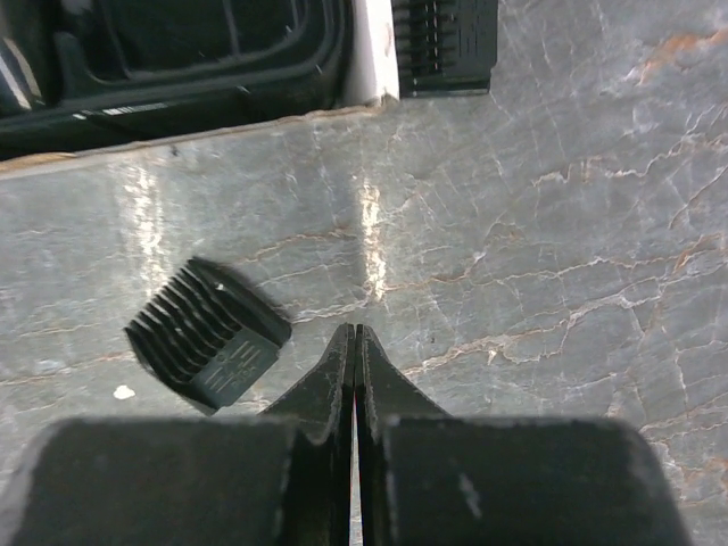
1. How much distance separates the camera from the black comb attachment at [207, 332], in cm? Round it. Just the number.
17
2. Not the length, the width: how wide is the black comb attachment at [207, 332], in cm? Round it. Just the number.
5
